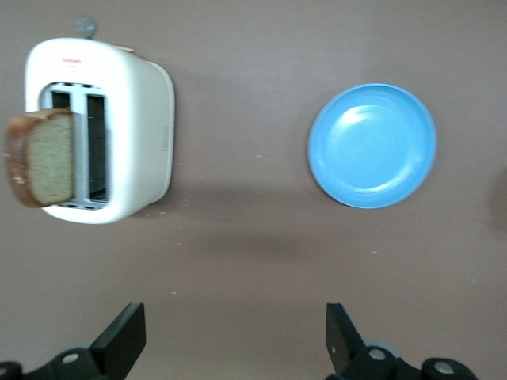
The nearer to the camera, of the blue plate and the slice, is the slice.
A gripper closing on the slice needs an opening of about 2.9 in.
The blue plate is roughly 8.0 in across.
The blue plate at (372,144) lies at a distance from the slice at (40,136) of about 18.0 in.
